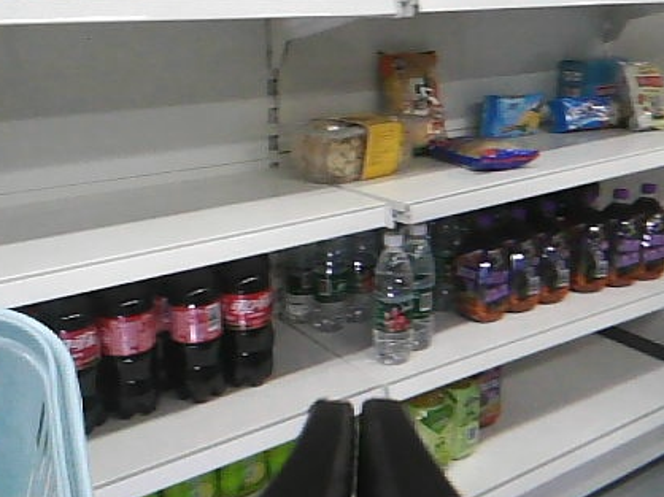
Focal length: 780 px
Compute the depth of the surface at column 423, row 173 in camera coordinates. I need it in meters. Answer in a sentence.
=> The image puts the surface at column 423, row 173 at a depth of 1.3 metres.
Compute the depth of the surface at column 316, row 192 in camera coordinates. I need it in meters. Answer in a sentence.
=> The image puts the surface at column 316, row 192 at a depth of 1.2 metres.
Compute the depth of the surface at column 67, row 224 in camera coordinates. I need it in meters. Answer in a sentence.
=> The image puts the surface at column 67, row 224 at a depth of 1.1 metres.
Compute the depth of the surface at column 7, row 81 in camera coordinates. I need it in meters. Answer in a sentence.
=> The image puts the surface at column 7, row 81 at a depth of 1.1 metres.
Compute the depth of the surface at column 343, row 348 in camera coordinates. I need it in meters. Answer in a sentence.
=> The image puts the surface at column 343, row 348 at a depth of 1.4 metres.
Compute the depth of the surface at column 15, row 7 in camera coordinates. I need it in meters. Answer in a sentence.
=> The image puts the surface at column 15, row 7 at a depth of 0.8 metres.
